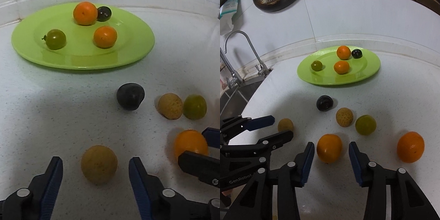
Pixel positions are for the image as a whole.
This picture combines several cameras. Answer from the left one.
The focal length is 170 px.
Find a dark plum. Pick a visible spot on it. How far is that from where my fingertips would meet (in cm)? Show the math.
Where the fingertips would meet: at (95, 161), depth: about 13.1 cm
Dark plum: at (130, 96), depth: about 15.4 cm
Ahead = object depth - fingertip depth = 15.4 - 13.1 = 2.3 cm
Right of the fingertips: about 3.2 cm
Down from the fingertips: about -5.4 cm
Total distance = sqrt(ahead^2 + right^2 + down^2) = sqrt(2.3^2 + 3.2^2 + (-5.4)^2) = 6.7 cm
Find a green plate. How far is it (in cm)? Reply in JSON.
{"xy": [133, 54], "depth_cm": 19.6}
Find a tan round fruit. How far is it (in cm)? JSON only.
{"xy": [99, 164], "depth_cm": 11.4}
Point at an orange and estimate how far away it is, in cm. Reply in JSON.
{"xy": [190, 142], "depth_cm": 12.3}
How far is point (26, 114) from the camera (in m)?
0.159
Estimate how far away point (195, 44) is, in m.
0.274
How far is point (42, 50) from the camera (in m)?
0.197
